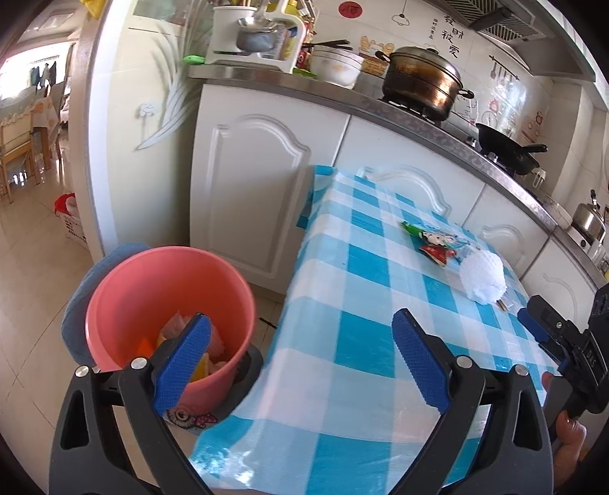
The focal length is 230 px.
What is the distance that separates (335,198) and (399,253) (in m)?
0.150

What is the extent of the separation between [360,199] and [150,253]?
378mm

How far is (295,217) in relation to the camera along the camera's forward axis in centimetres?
65.8

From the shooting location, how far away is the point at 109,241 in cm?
43.7

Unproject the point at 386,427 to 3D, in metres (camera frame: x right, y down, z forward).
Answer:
(0.062, 0.129, 0.124)

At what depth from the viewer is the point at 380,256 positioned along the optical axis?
29.5 centimetres

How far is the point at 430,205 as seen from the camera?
55.5 cm

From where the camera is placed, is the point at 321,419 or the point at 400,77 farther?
the point at 400,77

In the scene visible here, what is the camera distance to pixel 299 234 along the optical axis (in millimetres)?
689

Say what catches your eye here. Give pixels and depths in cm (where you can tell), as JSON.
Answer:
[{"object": "net", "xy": [483, 277]}, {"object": "pink bin", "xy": [166, 304], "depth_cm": 35.1}]

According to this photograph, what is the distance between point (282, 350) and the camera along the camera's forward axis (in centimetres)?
16.1

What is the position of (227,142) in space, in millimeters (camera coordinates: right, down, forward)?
(-201, -288, 566)

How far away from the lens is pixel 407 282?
0.883 ft

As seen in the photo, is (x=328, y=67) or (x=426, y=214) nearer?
(x=328, y=67)

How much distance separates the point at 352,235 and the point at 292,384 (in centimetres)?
22.1

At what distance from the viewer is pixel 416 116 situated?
42.1cm

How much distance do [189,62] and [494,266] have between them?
30.94 inches

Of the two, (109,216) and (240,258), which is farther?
(240,258)
